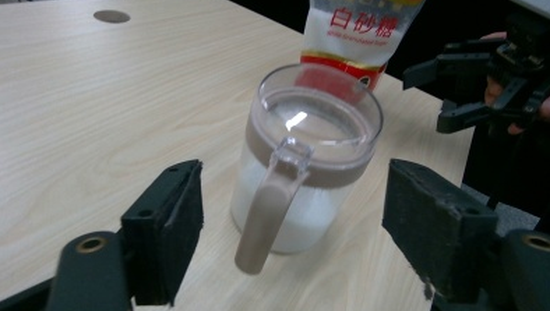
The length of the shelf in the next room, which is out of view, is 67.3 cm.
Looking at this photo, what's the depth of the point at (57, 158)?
about 0.234 m
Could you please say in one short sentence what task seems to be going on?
A gripper seems to be reaching for a clear container on the table.
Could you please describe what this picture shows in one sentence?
A clear container with a handle and white contents stands on a light wooden table between dark gripper jaws, with a red and white bag behind it and another gripper at the right.
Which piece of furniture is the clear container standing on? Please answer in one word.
Table
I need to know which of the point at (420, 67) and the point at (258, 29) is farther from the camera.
the point at (258, 29)
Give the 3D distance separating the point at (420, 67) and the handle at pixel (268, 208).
about 0.283 m
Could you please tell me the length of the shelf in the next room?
The shelf in the next room is 67.3 cm long.
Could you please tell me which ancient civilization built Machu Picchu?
The Inca civilization
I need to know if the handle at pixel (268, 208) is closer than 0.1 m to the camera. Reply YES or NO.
NO
